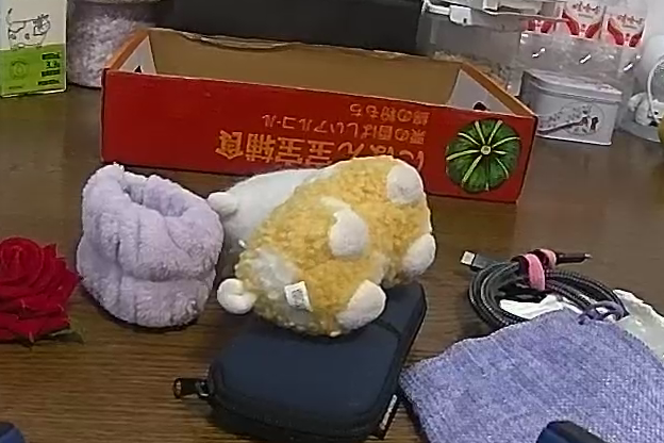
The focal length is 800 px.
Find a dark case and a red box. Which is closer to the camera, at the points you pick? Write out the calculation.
Dark case: pixel (312, 395), depth ≈ 29.5 cm
Red box: pixel (187, 101), depth ≈ 56.2 cm
Depths: 29.5 < 56.2
Closer: dark case
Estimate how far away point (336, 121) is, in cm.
57.2
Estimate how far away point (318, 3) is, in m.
0.789
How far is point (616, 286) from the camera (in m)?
0.482
